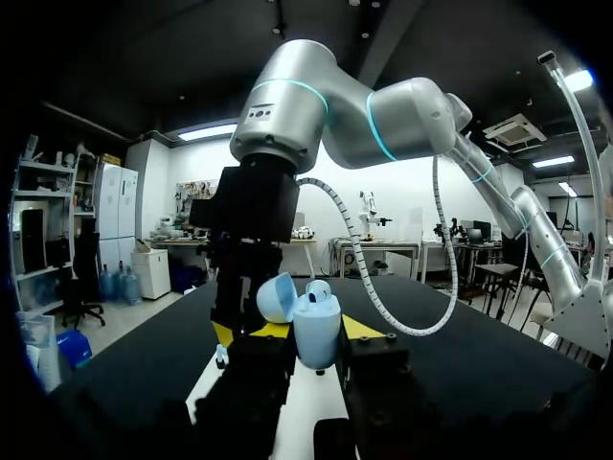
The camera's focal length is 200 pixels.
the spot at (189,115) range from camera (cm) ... 237
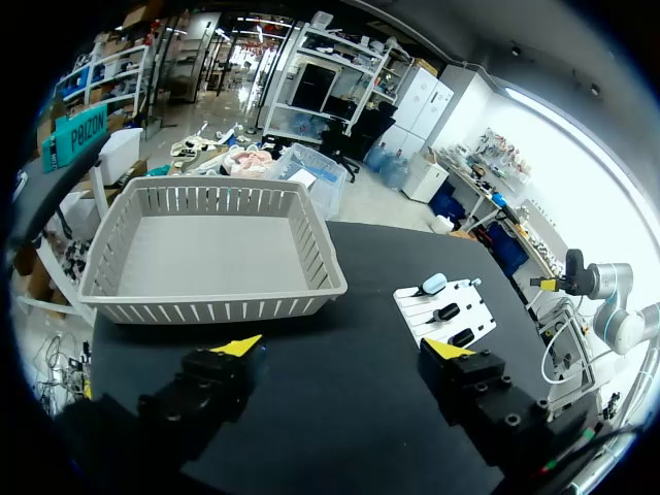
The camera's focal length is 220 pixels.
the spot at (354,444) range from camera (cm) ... 19
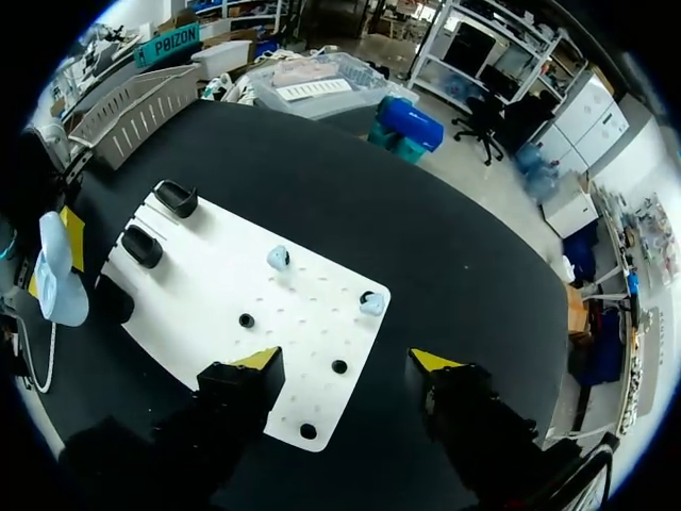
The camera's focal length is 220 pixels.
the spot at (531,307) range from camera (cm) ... 24
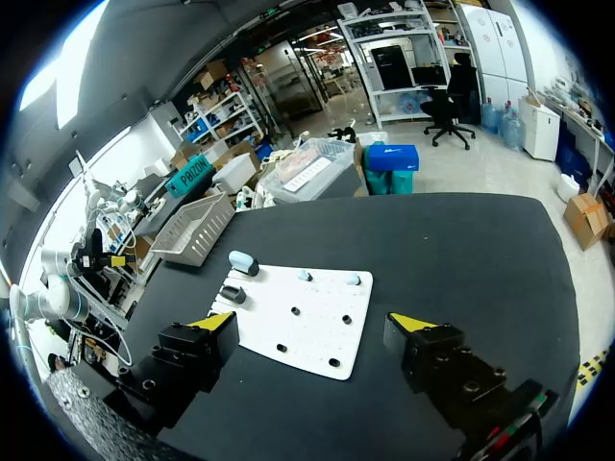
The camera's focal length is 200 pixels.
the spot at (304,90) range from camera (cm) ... 422
